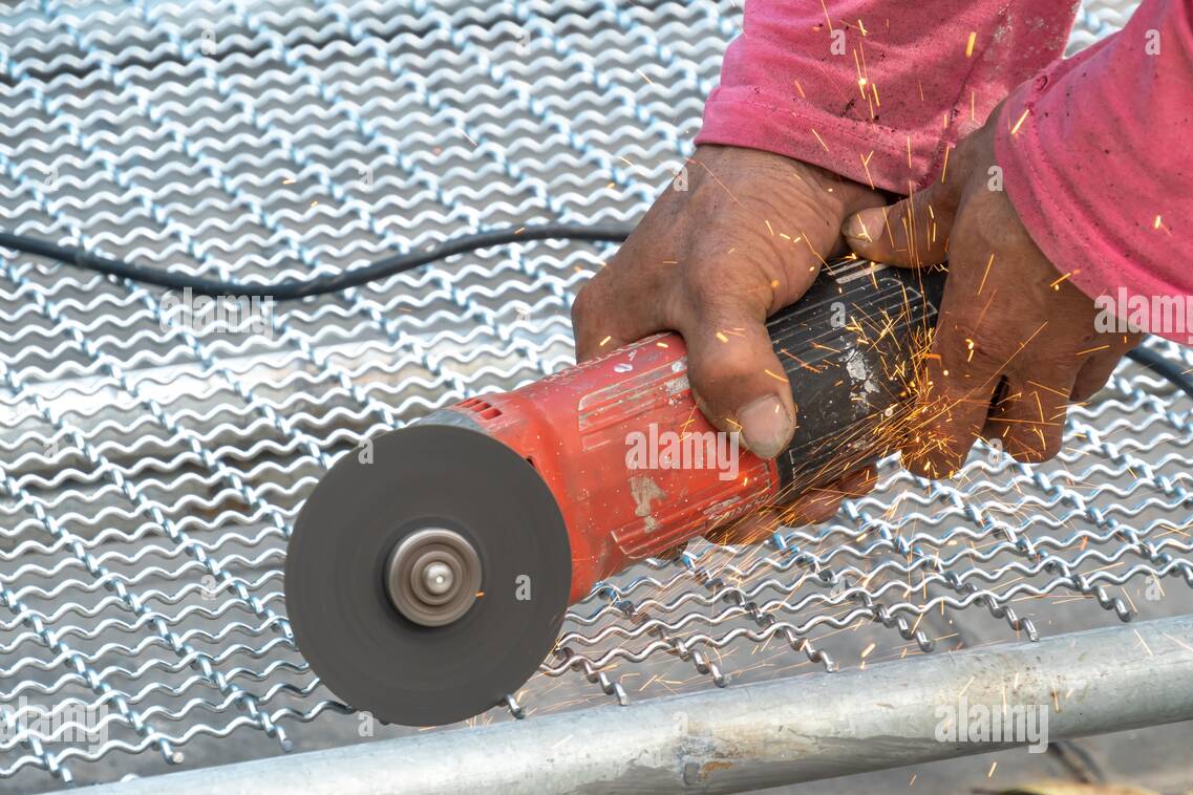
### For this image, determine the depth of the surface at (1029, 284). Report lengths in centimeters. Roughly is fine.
68 centimeters

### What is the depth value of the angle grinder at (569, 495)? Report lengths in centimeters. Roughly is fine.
70 centimeters

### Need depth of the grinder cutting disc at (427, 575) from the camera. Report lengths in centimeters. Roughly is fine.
65 centimeters

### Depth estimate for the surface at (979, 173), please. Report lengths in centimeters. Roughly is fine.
69 centimeters

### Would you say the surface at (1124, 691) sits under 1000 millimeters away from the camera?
yes

